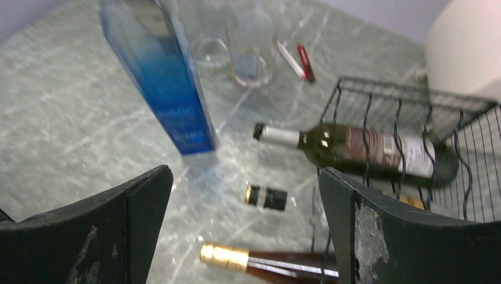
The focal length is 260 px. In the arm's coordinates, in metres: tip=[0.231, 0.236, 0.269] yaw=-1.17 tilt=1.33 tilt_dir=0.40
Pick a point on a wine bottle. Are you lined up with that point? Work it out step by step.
Wine bottle: at (331, 143)
Going straight down, the gripper lands at: (250, 230)
Gap right in the image ≈ 0.115 m
Gap up in the image ≈ 0.112 m
Image right, in the arm's axes = (cos(yaw), sin(yaw)) = (cos(-1.17), sin(-1.17)) = (0.390, -0.921)
Image up, in the arm's axes = (-sin(yaw), cos(yaw)) = (0.921, 0.390)
Move = gap right · image right + gap up · image up = 0.115 · (0.390, -0.921) + 0.112 · (0.921, 0.390) = (0.148, -0.062) m
Target = tip + move = (0.231, 0.236) + (0.148, -0.062) = (0.379, 0.174) m
Distance to move = √(0.148² + (-0.062)²) = 0.160 m
Lined up (within 0.02 m)? 0.160 ≥ 0.02, so no
